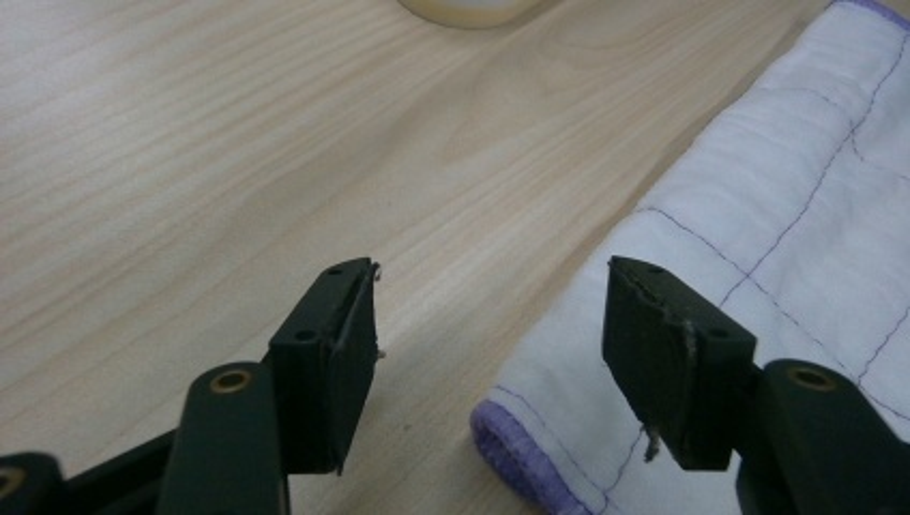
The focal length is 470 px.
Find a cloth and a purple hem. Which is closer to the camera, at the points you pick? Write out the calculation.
Cloth: pixel (771, 217), depth ~ 16.6 cm
Purple hem: pixel (514, 455), depth ~ 11.5 cm
Depths: 11.5 < 16.6
Answer: purple hem
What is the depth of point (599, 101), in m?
0.186
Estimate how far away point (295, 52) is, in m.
0.178
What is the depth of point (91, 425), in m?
0.112
